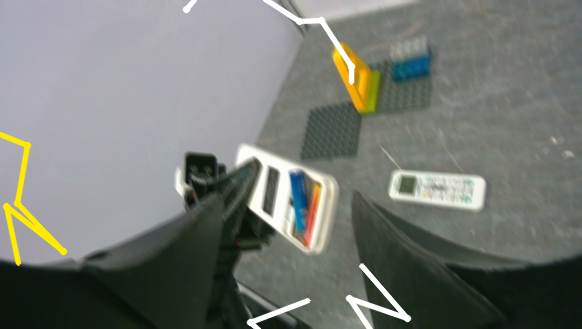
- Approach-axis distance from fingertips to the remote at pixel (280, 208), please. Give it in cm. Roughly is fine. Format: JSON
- {"estimate_cm": 3}
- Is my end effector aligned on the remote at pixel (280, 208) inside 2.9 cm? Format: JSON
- {"estimate": false}
